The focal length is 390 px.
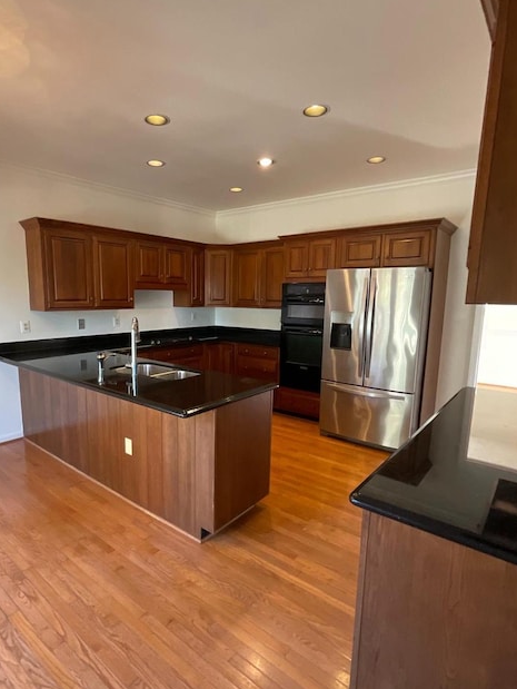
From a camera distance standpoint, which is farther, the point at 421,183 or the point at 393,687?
the point at 421,183

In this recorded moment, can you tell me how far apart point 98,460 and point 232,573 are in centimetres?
137

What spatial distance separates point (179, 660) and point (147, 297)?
13.5 ft

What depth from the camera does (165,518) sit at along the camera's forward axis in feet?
8.07

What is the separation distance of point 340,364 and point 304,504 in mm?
1652

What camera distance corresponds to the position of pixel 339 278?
13.1ft

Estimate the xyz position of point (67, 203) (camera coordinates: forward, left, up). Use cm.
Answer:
(393, 201, 146)

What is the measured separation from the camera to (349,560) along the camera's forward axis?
2240mm

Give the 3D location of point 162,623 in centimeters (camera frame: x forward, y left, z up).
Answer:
(169, 44, -127)

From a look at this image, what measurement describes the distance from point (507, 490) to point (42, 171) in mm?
4329

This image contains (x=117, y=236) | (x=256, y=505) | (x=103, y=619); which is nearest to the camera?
(x=103, y=619)

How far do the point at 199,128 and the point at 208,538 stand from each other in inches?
109

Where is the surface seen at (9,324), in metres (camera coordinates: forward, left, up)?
(3.54, 2.41, 0.19)

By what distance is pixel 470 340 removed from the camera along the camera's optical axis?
403 centimetres

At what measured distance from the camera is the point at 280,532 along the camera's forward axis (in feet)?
8.02

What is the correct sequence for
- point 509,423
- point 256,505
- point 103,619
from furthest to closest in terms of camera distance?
point 256,505
point 509,423
point 103,619

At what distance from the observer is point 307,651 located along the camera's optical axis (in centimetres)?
163

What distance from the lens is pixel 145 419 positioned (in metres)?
2.43

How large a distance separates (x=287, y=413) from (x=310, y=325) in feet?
3.72

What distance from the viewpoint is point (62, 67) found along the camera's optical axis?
6.57 ft

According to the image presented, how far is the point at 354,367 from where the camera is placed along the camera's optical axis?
3.99 m

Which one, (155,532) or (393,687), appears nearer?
(393,687)
